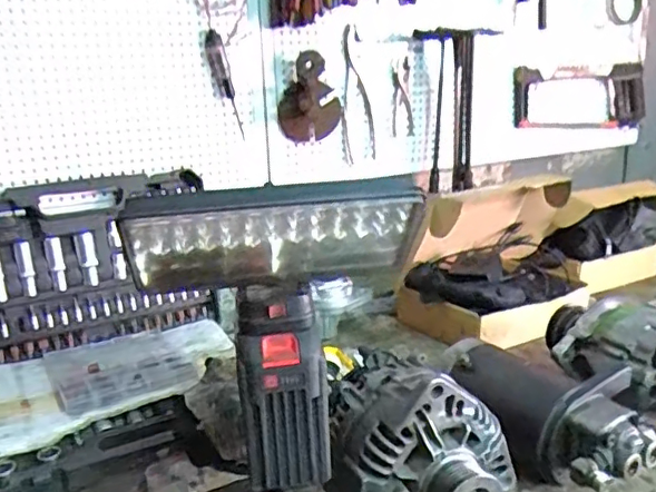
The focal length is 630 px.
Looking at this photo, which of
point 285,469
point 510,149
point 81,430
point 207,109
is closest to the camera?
point 285,469

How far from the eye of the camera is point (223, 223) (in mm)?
453

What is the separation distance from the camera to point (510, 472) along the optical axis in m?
0.654

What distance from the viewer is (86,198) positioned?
0.933 m

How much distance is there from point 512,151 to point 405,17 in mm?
414

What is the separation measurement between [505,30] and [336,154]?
0.435 metres

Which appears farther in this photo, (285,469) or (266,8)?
(266,8)

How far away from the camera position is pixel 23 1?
0.836m

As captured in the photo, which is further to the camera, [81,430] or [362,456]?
[81,430]

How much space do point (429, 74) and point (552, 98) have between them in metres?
0.348

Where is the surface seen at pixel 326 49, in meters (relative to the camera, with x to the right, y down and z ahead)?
(-0.002, -0.339, 1.093)

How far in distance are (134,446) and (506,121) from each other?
99.0 cm

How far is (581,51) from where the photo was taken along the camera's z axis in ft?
4.577

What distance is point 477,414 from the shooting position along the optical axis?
1.993ft

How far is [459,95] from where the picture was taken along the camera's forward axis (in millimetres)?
1243

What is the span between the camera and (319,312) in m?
1.063

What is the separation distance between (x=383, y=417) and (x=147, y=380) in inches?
14.33

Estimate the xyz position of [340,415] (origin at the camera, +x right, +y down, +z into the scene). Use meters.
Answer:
(0.012, 0.169, 0.632)

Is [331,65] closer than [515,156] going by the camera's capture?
Yes

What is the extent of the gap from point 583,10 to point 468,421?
3.581 feet

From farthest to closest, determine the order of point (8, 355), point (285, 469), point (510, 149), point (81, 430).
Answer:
point (510, 149)
point (8, 355)
point (81, 430)
point (285, 469)

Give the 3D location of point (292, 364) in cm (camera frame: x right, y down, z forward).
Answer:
(-2.9, 9.8, 52.2)

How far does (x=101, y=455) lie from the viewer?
2.354 ft
